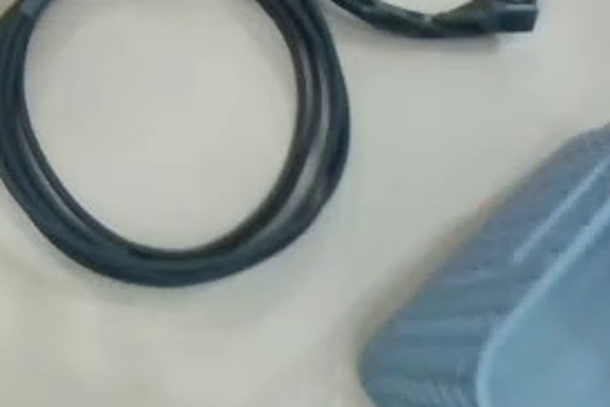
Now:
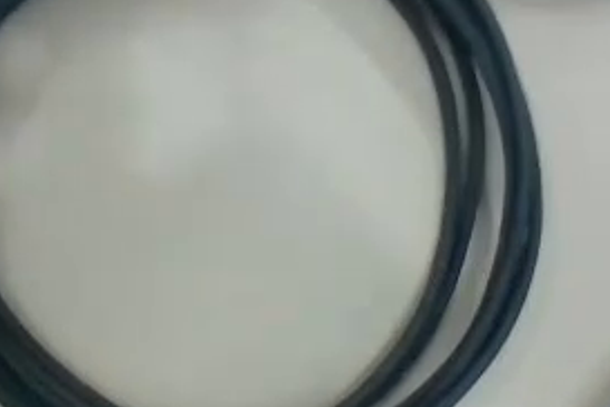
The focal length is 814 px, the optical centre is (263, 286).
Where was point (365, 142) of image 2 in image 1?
[251, 92]
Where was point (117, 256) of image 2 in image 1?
[101, 122]
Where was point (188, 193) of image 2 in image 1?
[148, 97]
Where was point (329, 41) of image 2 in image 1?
[240, 36]
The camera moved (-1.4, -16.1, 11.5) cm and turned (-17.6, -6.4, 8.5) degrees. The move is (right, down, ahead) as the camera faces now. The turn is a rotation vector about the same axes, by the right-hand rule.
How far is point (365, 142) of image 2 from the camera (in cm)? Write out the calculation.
Match in image 1: (251, 92)
Lens distortion: small
Without the rotation = (251, 92) rotated by (17.6, 6.4, -8.5) degrees = (294, -206)
Shift in y = -206 - 142 = -348 px
Pixels from centre = -206 - 286 = -492 px
Depth = (focal length * move down - pixels from centre * move ahead) / shift = (814 * (-16.1) - (-492) * 11.5) / (-348) = (-13105.4 - (-5658)) / (-348) = -7447.4 / (-348) = 21.4 cm
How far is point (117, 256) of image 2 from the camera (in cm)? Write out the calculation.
Match in image 1: (101, 122)
Lens distortion: small
Without the rotation = (101, 122) rotated by (17.6, 6.4, -8.5) degrees = (137, -135)
Shift in y = -135 - 256 = -391 px
Pixels from centre = -135 - 286 = -421 px
Depth = (focal length * move down - pixels from centre * move ahead) / shift = (814 * (-16.1) - (-421) * 11.5) / (-391) = (-13105.4 - (-4841.5)) / (-391) = -8263.9 / (-391) = 21.1 cm
